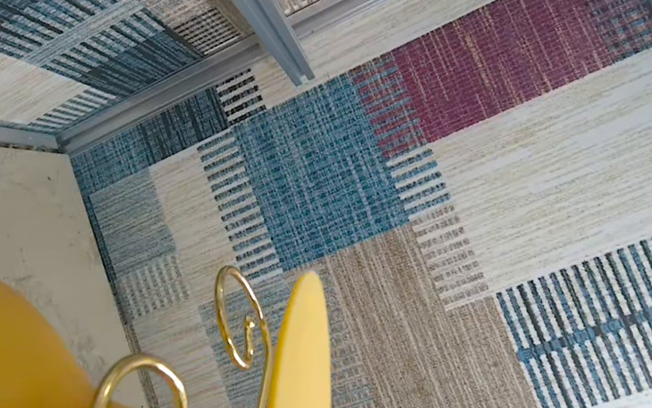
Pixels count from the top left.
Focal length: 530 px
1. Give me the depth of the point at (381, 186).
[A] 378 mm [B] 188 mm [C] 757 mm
C
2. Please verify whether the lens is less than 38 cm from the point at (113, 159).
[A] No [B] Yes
A
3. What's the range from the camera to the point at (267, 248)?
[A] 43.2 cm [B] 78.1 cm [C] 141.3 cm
B
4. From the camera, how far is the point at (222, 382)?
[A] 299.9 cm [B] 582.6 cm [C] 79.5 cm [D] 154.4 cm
C
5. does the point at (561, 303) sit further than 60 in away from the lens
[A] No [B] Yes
A
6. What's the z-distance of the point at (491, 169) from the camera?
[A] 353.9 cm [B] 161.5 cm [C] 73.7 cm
C
